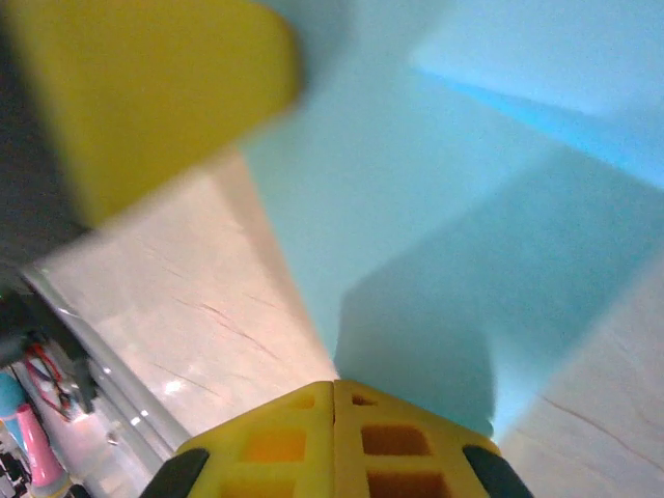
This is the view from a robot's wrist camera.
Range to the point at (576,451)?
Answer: 2.5in
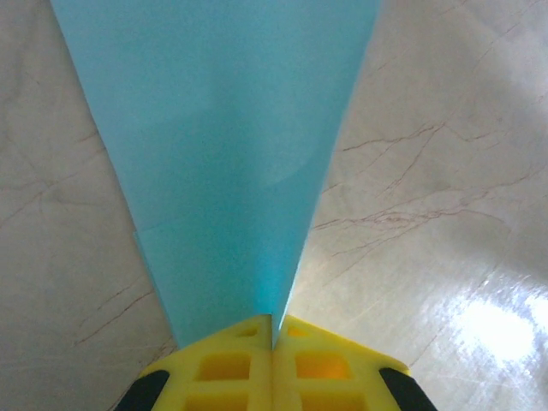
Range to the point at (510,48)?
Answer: 6.4in
